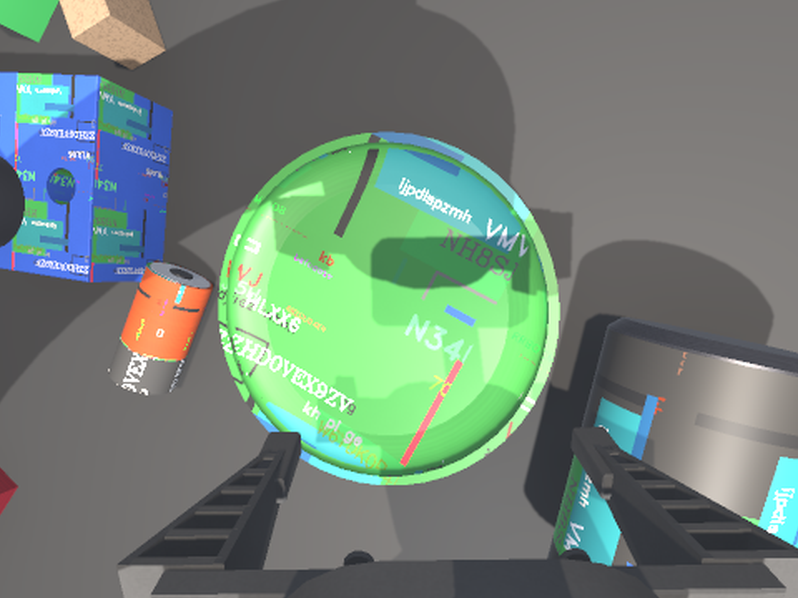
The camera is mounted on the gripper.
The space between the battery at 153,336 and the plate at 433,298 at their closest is 5 mm.
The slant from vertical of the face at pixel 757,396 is 89°.
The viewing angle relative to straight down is 14°.
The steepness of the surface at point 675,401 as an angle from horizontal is 31°.
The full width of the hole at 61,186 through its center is 17 mm.
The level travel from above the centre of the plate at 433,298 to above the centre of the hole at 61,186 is 150 mm.
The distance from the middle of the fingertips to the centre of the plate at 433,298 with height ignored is 53 mm.
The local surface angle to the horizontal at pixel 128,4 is 90°.
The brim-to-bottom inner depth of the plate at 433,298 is 10 mm.
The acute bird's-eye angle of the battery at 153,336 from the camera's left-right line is 64°.
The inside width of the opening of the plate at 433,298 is 157 mm.
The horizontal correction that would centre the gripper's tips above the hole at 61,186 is 202 mm.
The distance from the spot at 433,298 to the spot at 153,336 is 137 mm.
